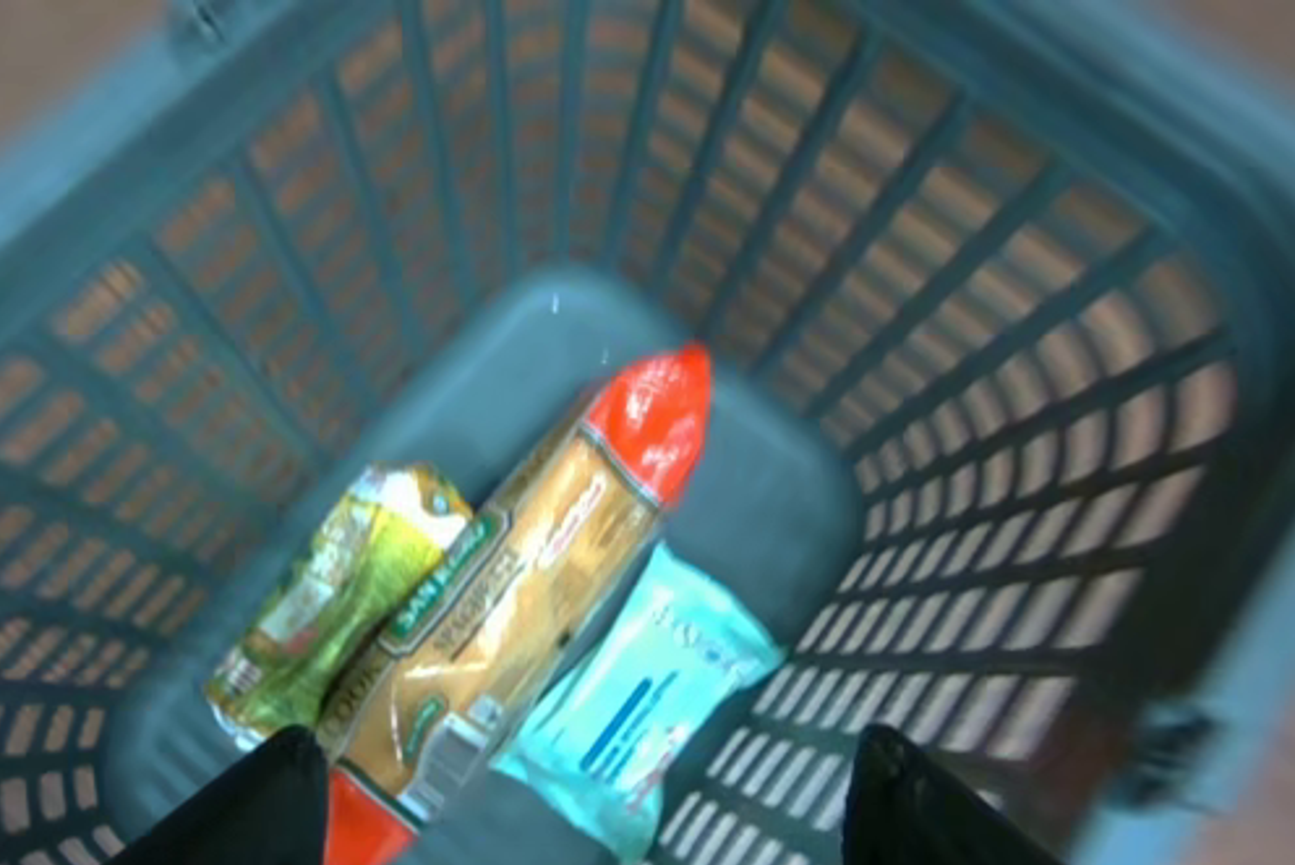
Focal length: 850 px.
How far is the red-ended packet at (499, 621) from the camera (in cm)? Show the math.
Real size ≈ 7.0 cm
Edges: (436, 569), (553, 666)
Apparent size = √((553 − 436)² + (666 − 569)²) = 152 px
Depth = focal length × real size / apparent size = 850 × 7.0 / 152 = 39.1 cm
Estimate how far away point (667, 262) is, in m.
0.42
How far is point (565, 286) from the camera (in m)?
0.46
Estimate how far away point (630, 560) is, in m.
0.41
